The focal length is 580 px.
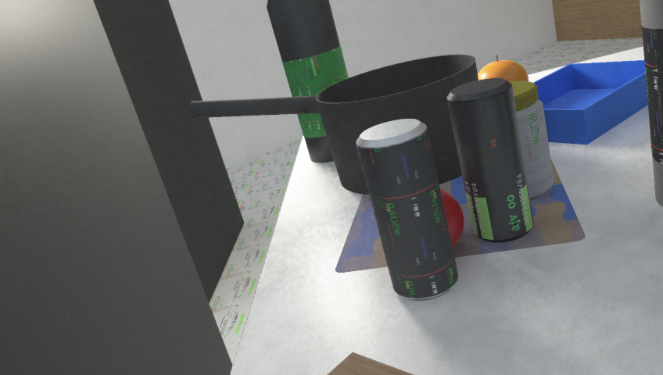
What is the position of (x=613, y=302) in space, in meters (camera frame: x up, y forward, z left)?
(-0.077, 0.389, -0.189)

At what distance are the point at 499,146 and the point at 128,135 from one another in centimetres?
76.8

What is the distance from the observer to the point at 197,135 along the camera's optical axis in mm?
2124

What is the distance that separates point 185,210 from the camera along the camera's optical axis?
6.054 ft

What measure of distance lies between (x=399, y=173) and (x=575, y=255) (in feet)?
0.531

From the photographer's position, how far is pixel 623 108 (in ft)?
2.282

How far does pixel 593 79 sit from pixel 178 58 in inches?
63.61

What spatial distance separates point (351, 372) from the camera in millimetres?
303

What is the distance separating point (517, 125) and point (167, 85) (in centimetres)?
165.3

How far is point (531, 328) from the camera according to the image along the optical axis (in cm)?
38.6

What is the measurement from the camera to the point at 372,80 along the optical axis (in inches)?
31.95

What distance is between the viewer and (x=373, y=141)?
410mm

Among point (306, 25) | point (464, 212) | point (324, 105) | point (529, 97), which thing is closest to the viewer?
point (529, 97)

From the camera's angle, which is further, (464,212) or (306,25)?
(306,25)

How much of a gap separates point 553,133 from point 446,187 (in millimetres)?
153

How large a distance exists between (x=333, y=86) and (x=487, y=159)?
0.350m

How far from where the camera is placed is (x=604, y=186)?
552mm

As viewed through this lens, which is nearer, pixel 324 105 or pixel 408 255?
pixel 408 255

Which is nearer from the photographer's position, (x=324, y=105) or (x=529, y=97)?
(x=529, y=97)

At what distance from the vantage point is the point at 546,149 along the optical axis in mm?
556

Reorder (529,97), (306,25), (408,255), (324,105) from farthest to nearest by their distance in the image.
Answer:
(306,25)
(324,105)
(529,97)
(408,255)

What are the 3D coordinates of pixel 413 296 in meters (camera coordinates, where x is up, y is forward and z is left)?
(-0.084, 0.447, -0.063)

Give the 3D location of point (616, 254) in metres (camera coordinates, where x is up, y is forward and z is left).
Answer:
(-0.051, 0.441, -0.216)
